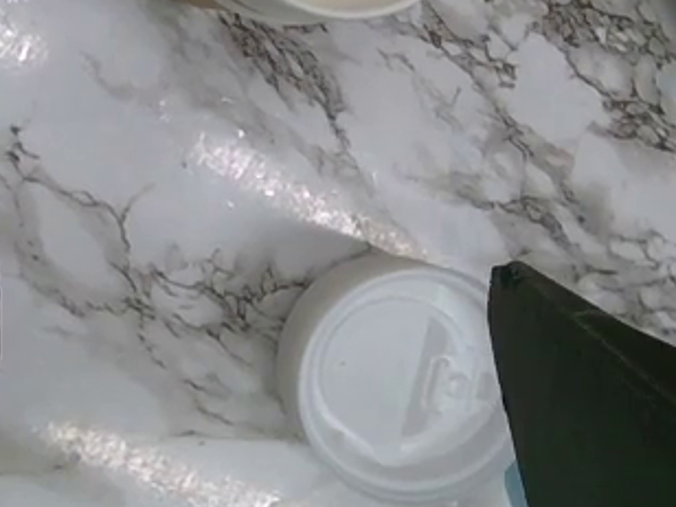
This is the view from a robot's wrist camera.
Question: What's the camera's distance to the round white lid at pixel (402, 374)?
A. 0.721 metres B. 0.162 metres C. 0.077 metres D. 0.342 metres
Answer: D. 0.342 metres

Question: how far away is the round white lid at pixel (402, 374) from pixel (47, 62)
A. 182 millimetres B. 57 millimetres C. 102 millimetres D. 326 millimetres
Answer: A. 182 millimetres

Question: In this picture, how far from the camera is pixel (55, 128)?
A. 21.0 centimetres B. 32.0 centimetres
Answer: B. 32.0 centimetres

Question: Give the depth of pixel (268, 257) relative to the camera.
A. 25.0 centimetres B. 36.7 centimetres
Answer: B. 36.7 centimetres

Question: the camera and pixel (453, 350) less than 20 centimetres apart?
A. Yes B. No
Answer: B. No

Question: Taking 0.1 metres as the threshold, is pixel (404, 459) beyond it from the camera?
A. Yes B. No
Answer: A. Yes

